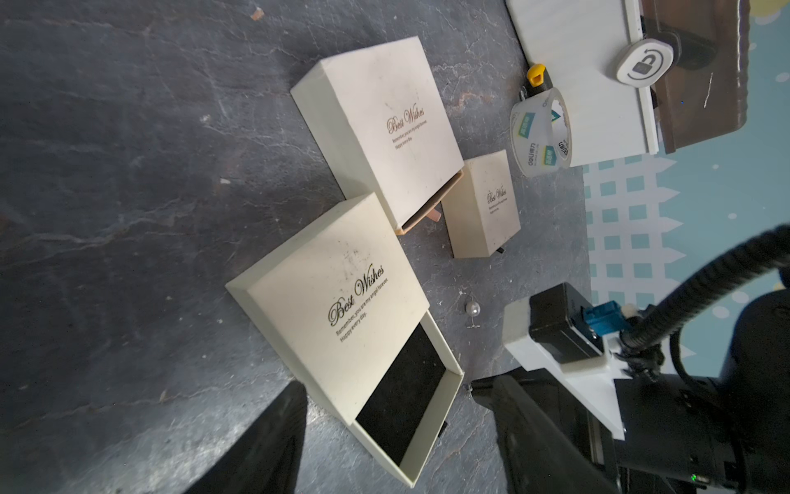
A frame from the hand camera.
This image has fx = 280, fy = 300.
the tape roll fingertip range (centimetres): 36.0
